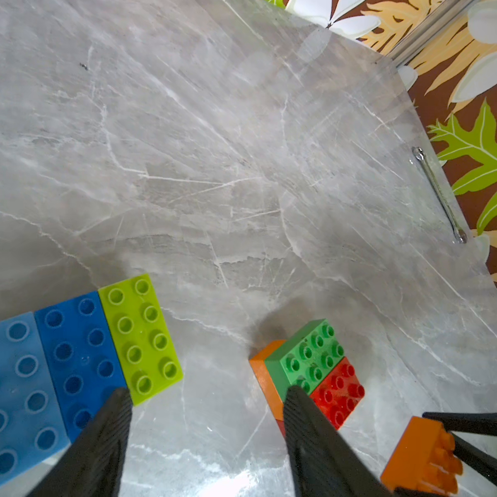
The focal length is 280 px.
Prompt: Is the green brick at (133, 311) small enough across to fit a 0.07m opening?
Response: Yes.

